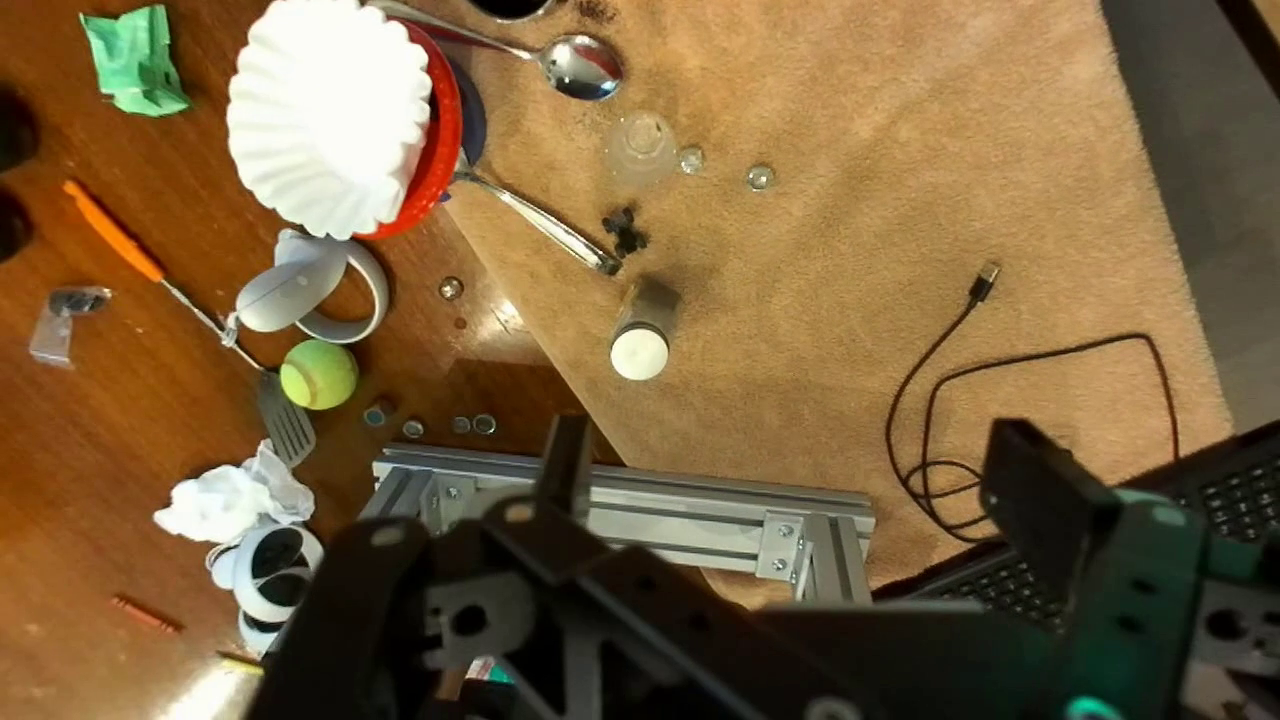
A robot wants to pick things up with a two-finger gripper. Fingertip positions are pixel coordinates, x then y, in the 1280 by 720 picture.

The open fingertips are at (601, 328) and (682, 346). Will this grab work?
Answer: Yes

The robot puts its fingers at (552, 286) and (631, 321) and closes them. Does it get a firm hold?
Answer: No

